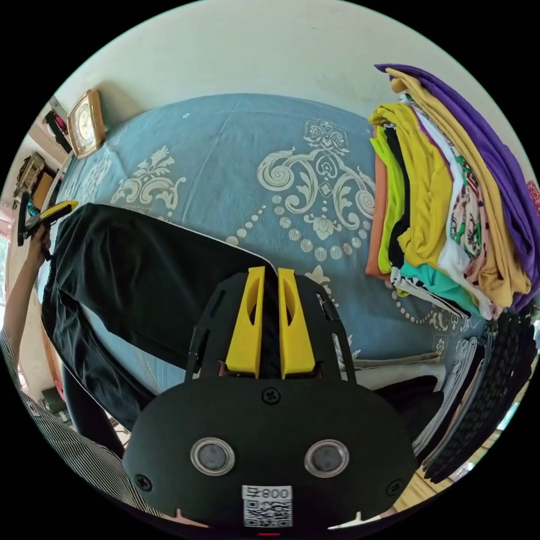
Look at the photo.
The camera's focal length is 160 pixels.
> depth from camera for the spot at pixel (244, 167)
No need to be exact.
Approximately 0.23 metres.
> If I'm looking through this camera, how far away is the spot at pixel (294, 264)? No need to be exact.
Approximately 0.21 metres.
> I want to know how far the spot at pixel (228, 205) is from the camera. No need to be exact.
Approximately 0.22 metres.
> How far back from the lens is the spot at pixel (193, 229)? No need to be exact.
Approximately 0.22 metres.
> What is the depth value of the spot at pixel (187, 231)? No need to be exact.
Approximately 0.21 metres.
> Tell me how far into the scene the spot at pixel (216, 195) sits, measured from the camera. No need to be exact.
Approximately 0.22 metres.
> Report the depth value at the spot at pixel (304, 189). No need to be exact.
Approximately 0.22 metres.
